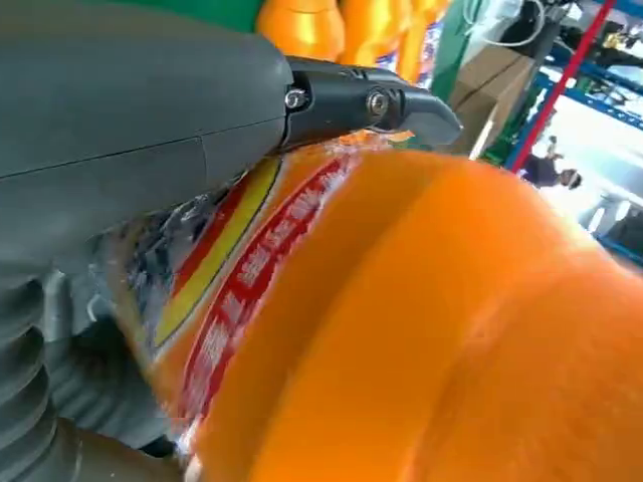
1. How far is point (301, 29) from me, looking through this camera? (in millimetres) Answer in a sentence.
Its depth is about 353 mm.
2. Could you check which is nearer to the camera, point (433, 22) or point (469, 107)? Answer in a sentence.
It looks like point (433, 22) is nearer.
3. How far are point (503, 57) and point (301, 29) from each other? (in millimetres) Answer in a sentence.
My estimate is 710 mm.
